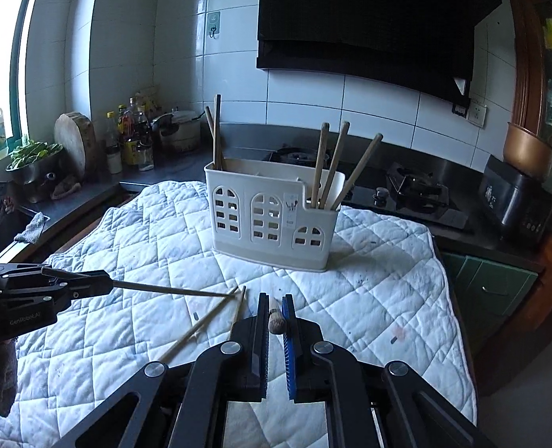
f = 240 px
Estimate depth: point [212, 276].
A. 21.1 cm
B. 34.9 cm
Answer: B
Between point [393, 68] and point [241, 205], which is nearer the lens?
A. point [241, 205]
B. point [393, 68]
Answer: A
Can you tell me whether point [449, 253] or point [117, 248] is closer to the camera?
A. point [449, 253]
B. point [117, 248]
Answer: B
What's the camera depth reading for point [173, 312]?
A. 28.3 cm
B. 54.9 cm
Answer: A
